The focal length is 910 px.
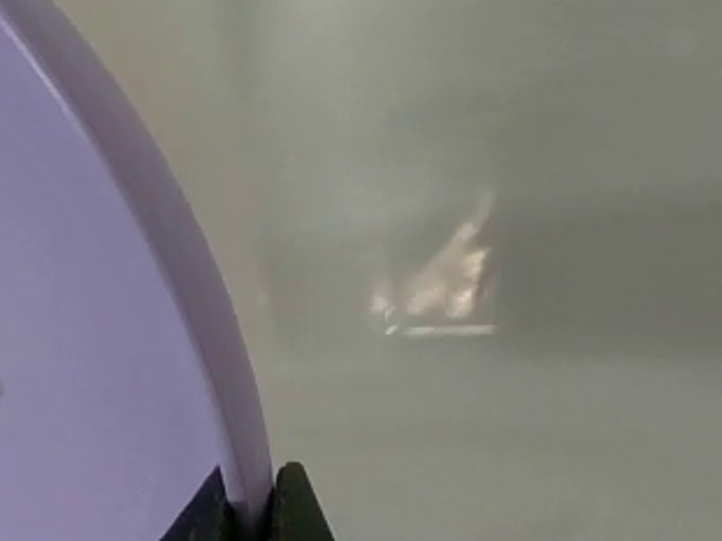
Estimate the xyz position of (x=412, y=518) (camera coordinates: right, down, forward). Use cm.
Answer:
(2.0, 9.8, 35.2)

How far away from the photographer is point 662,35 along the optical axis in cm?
28.1

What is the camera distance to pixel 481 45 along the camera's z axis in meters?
0.315

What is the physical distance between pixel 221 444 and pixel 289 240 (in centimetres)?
25.6

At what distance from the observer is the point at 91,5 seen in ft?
1.408

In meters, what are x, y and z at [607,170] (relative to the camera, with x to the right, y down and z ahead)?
(0.076, -0.030, 0.294)

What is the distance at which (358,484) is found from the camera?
36.6cm

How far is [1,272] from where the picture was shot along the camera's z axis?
168mm

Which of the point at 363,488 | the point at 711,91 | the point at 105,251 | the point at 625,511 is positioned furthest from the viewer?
the point at 363,488

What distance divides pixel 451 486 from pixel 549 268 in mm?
92

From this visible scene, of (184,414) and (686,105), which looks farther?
(686,105)

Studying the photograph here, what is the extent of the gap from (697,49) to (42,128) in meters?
0.200

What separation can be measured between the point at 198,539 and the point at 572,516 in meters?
0.235

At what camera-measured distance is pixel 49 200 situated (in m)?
0.153

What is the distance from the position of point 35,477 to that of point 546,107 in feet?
0.652

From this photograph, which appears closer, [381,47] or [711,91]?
[711,91]

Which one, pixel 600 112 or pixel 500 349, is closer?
pixel 600 112

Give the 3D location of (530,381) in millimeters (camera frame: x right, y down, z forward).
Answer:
(58, 39, 317)

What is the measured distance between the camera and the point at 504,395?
0.324 m

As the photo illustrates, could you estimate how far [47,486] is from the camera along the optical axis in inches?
7.23

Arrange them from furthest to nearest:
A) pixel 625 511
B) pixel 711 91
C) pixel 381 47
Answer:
1. pixel 381 47
2. pixel 625 511
3. pixel 711 91

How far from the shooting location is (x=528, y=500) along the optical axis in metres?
0.323

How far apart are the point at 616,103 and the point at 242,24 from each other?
15.7 cm
